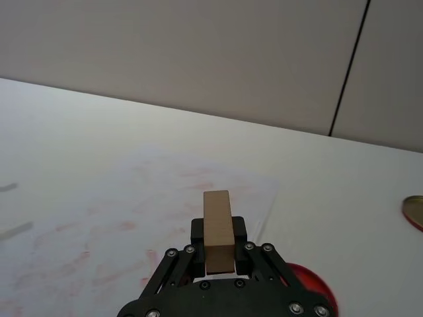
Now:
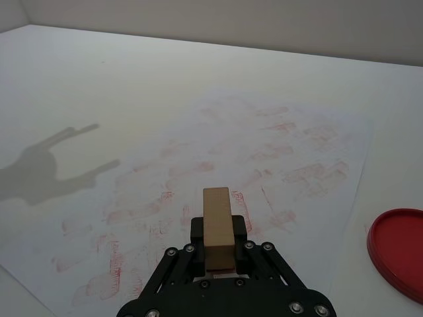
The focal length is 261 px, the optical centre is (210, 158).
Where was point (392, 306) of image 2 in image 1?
out of view
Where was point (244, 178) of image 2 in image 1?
[160, 236]
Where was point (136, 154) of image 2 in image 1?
[61, 212]
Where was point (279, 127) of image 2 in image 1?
[198, 187]
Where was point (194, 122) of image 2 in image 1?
[123, 181]
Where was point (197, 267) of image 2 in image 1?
on the gripper
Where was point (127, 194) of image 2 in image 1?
[45, 255]
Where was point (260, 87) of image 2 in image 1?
[188, 148]
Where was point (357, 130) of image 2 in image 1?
[262, 190]
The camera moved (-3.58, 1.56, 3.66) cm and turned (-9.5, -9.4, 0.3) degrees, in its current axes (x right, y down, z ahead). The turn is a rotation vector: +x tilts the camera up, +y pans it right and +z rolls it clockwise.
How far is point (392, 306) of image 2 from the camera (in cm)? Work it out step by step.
Match in image 1: out of view, so can't triangulate
Estimated depth ≈ 14.8 cm
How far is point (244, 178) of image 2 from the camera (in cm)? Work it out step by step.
Match in image 1: (160, 236)
Lens distortion: small
With the camera's turn undone = (160, 236) rotated by (9.5, 9.4, -0.3) degrees = (205, 190)
Parallax in x = 205 - 244 = -39 px
Pixels from centre = 205 - 210 = -5 px
Depth = (focal length · move right - pixels from centre · move ahead) / parallax = (261 · (-3.58) - (-5) · 3.66) / (-39) = (-934.38 - (-18.3)) / (-39) = -916.08 / (-39) = 23.5 cm
